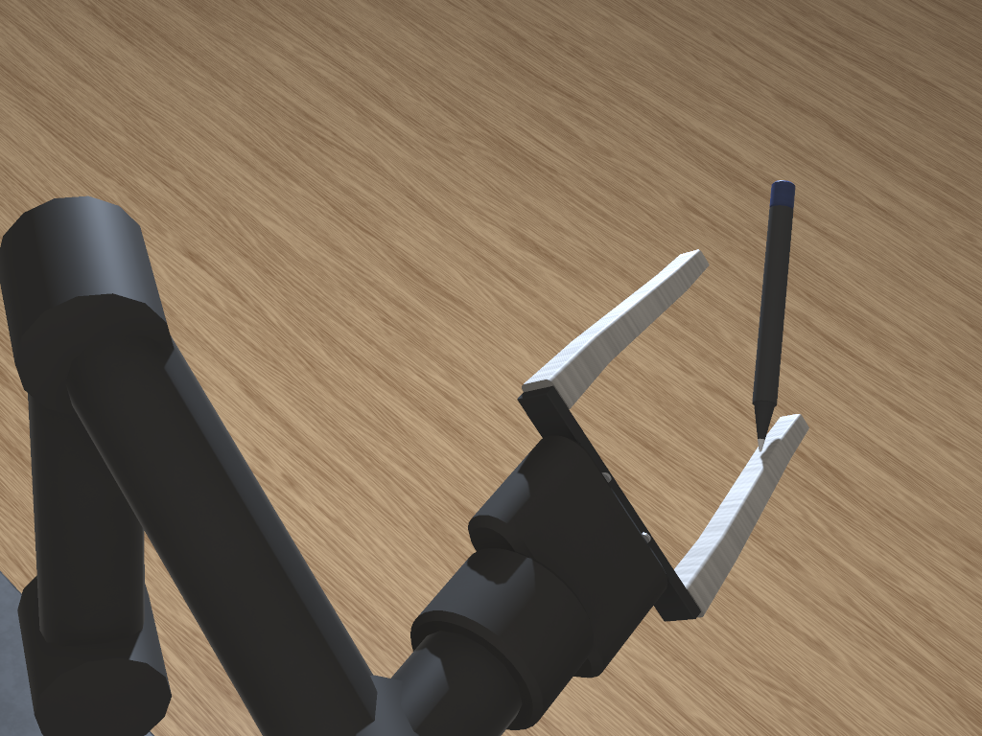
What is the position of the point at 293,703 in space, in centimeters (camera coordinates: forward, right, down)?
(78.6, -7.6, 12.9)

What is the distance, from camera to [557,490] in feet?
2.844

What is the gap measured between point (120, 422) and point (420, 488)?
187.9cm

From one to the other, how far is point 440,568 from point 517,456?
0.251 m

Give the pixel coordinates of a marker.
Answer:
(773, 306)

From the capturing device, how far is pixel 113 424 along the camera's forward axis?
0.820 m

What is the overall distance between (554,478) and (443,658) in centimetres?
9.8

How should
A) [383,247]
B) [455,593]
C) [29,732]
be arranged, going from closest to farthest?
[455,593]
[29,732]
[383,247]

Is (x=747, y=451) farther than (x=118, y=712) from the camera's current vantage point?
Yes

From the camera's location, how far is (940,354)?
307.0 cm

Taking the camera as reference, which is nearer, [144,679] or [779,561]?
[144,679]

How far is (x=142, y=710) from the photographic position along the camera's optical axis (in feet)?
3.186

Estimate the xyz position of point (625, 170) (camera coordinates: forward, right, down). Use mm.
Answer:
(3366, 222, -326)

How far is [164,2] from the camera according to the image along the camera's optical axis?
11.854 ft

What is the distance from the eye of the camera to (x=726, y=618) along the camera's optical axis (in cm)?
257.1

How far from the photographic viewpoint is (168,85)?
339.8 cm

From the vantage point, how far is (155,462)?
0.812 meters

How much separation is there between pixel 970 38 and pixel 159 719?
319.0 cm
